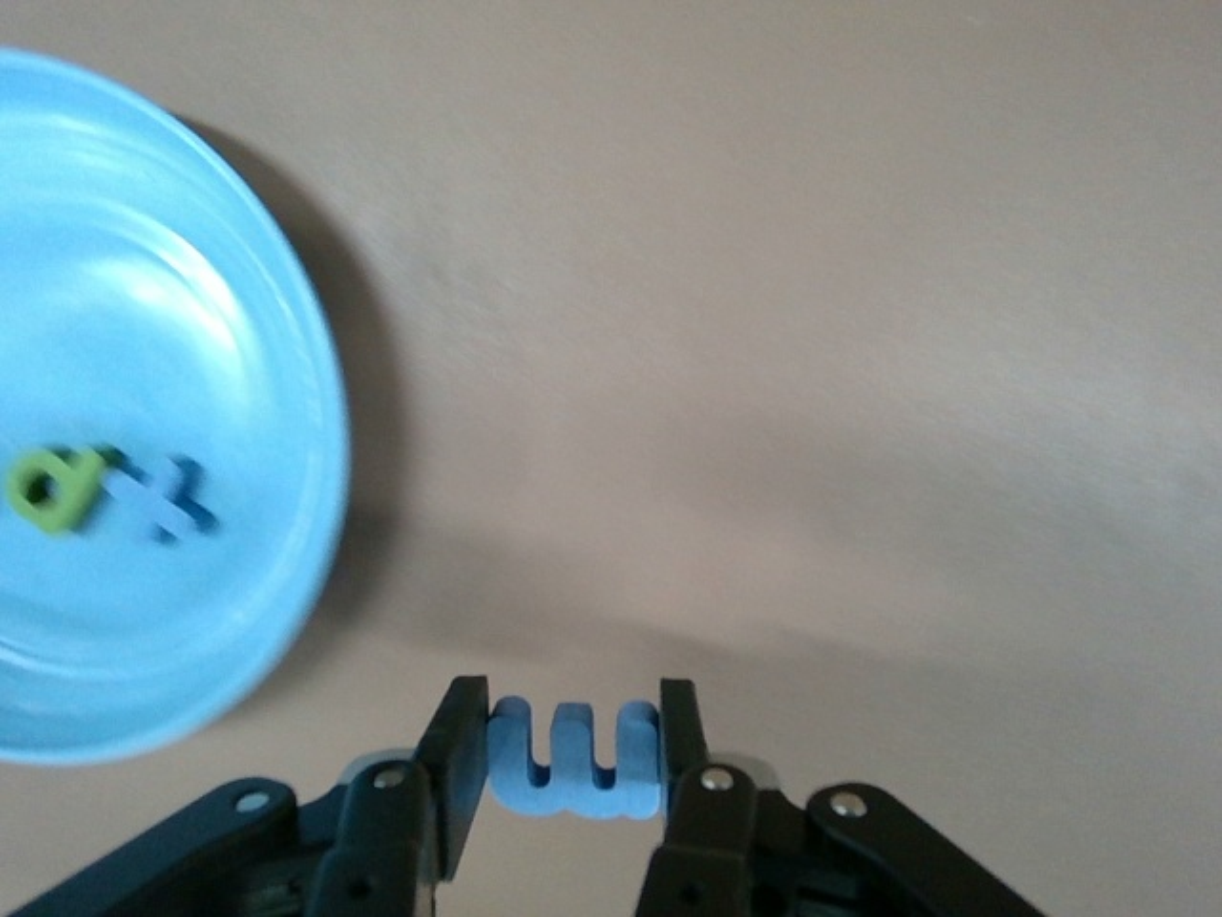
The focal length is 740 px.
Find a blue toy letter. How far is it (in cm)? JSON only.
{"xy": [573, 761], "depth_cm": 14.6}
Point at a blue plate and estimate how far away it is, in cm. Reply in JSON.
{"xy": [136, 287], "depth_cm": 22.0}
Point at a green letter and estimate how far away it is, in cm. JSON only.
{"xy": [56, 486], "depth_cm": 22.8}
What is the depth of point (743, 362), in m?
0.213
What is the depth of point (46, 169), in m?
0.212
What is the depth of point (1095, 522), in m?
0.212
